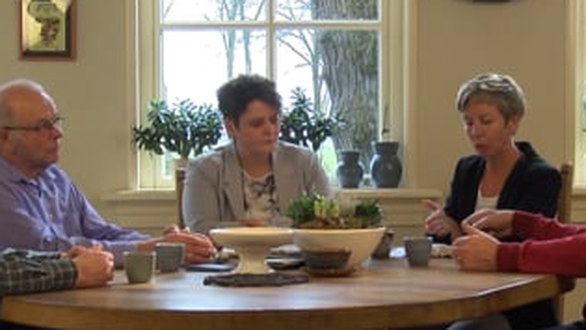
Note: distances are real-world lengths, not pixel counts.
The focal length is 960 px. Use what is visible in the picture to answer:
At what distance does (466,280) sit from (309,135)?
1.64m

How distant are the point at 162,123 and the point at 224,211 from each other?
0.68 m

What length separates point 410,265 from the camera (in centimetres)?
203

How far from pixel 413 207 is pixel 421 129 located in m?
0.28

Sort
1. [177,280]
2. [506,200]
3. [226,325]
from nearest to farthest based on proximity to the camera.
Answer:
[226,325]
[177,280]
[506,200]

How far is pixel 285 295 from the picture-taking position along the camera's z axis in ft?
5.15

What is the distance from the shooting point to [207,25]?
356 centimetres

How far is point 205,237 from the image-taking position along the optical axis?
7.77ft

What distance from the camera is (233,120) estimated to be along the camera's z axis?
2761mm

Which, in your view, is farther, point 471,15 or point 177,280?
point 471,15

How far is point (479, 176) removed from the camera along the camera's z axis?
2.67 m

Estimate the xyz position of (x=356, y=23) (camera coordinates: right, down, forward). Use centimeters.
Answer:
(23, -52, 356)

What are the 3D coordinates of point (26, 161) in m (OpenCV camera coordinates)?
(-0.64, -0.01, 2.32)

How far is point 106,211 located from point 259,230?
1554mm

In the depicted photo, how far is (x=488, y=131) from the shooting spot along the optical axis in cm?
256

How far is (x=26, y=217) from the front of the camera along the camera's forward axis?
2191mm

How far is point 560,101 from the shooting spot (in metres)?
3.39

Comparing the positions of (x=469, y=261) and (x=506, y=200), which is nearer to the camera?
(x=469, y=261)

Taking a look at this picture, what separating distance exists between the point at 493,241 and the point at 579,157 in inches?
69.4

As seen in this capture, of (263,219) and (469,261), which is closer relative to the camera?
(469,261)

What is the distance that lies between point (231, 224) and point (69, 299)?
1.07 m

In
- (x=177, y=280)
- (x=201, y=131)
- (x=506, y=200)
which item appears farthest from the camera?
(x=201, y=131)

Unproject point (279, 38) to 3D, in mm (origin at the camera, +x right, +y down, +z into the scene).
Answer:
(-48, -469, 3569)
